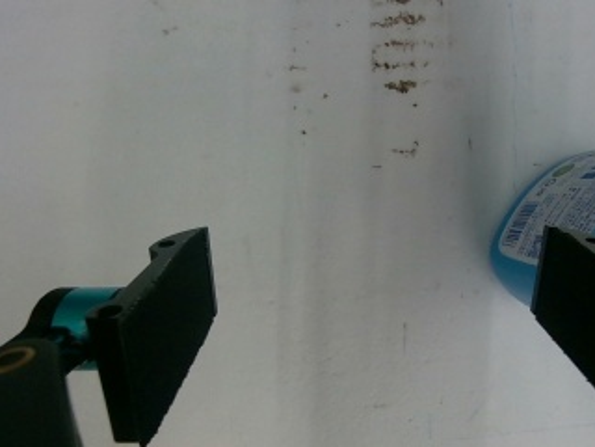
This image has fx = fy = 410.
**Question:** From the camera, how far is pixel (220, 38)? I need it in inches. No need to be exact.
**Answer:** 8

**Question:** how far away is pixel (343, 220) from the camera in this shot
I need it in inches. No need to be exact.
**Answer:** 8

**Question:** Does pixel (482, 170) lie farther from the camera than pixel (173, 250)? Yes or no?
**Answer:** Yes

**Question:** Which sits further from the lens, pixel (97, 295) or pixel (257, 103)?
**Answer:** pixel (257, 103)

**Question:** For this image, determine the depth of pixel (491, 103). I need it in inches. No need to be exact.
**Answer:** 8

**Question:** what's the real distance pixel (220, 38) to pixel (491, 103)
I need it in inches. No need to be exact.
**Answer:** 6

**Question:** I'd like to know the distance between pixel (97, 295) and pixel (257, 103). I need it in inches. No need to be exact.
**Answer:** 6

